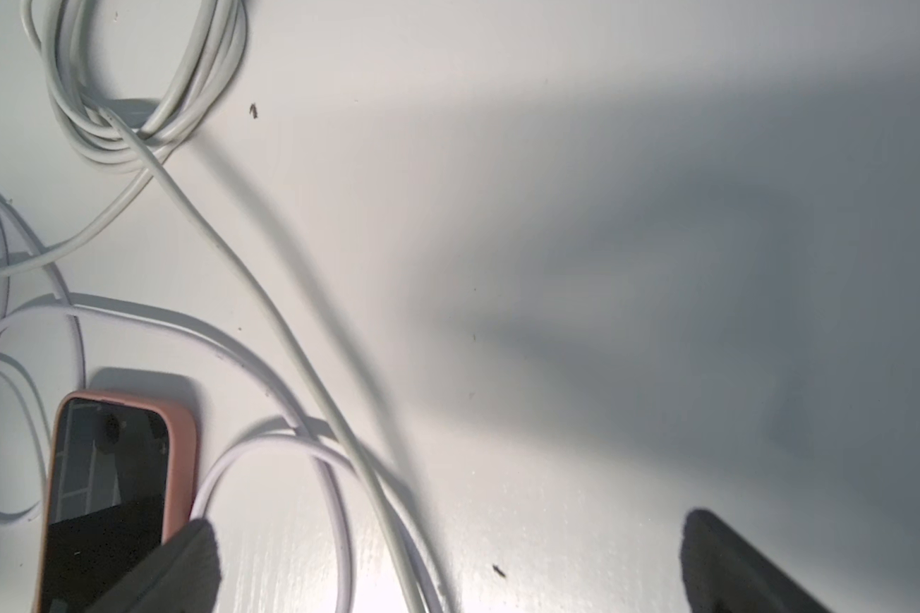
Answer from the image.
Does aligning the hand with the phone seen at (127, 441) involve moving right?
No.

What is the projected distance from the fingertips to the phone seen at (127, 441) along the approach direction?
Roughly 7.3 cm ahead of the tips.

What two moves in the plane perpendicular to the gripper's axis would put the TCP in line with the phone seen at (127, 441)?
It's 12.2 cm left and 5.5 cm down in the gripper's frame.

